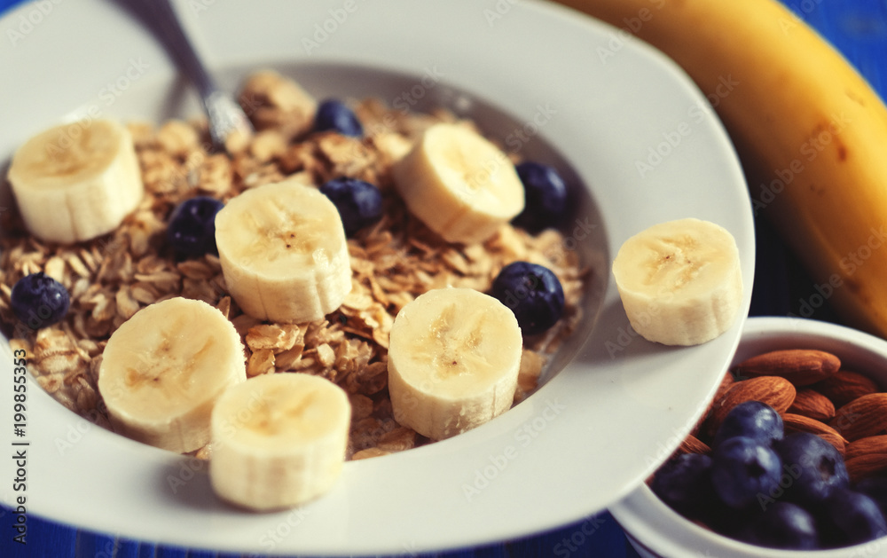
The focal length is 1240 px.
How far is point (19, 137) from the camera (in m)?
0.298
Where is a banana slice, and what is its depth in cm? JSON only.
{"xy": [169, 372], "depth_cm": 24.5}
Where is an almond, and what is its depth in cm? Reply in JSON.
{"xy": [791, 365], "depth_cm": 27.3}
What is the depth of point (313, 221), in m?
0.267
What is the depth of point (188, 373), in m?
0.245
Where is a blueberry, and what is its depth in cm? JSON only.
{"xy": [782, 528], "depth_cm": 24.3}
